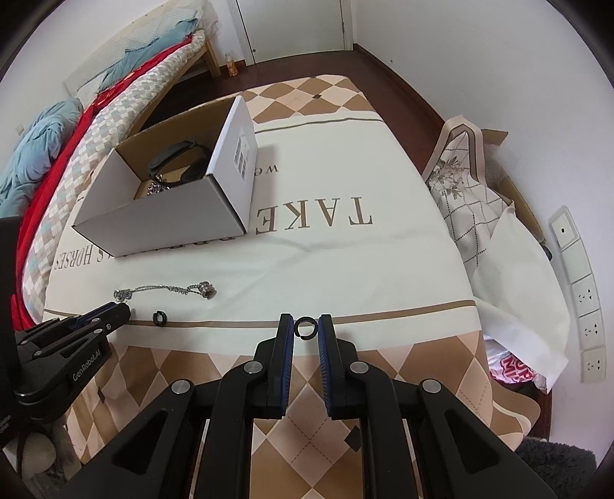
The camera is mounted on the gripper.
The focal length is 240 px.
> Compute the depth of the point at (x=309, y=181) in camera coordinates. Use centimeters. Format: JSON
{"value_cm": 20.8}
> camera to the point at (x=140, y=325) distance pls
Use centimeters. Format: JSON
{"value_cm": 17.2}
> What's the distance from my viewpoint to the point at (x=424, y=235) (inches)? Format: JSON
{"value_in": 6.8}
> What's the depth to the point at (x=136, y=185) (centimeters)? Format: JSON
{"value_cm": 24.6}
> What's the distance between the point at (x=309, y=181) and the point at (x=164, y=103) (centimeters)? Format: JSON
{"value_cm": 212.2}
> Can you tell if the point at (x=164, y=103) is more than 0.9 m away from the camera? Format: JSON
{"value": true}
